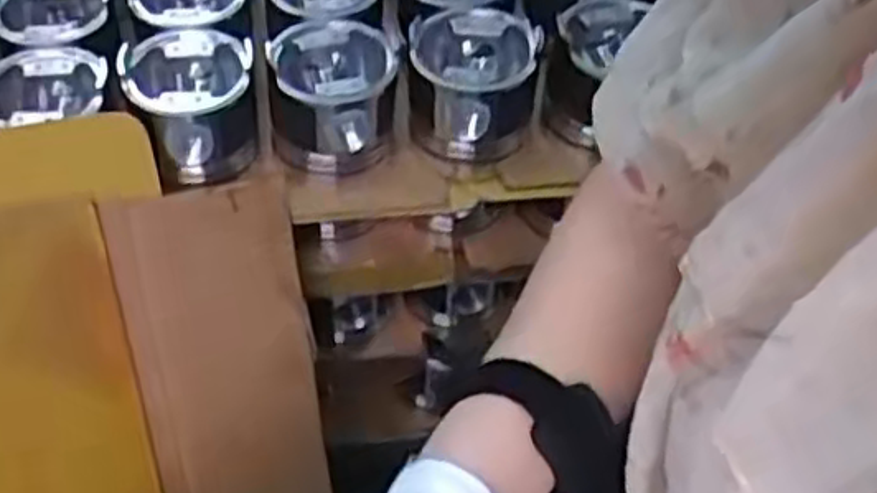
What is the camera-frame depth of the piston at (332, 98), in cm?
77.7
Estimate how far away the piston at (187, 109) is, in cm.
76.8
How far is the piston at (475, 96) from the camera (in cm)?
78.0
